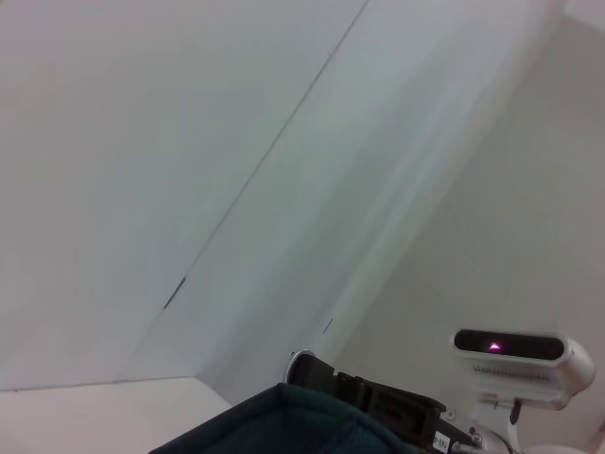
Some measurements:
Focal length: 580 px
> How far away from the viewer does the spot at pixel (422, 37) sit in inches?
34.7 inches
> ok so the spot at pixel (82, 372) and the spot at pixel (242, 393), which one is further away from the camera in this shot
The spot at pixel (242, 393)
> Estimate the camera's range to the spot at pixel (295, 216). (in inches)
33.5 inches
